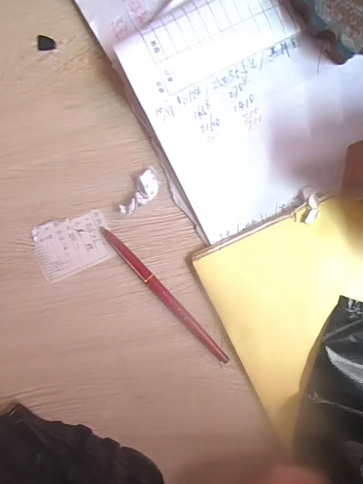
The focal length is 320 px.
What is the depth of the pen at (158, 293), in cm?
25.3
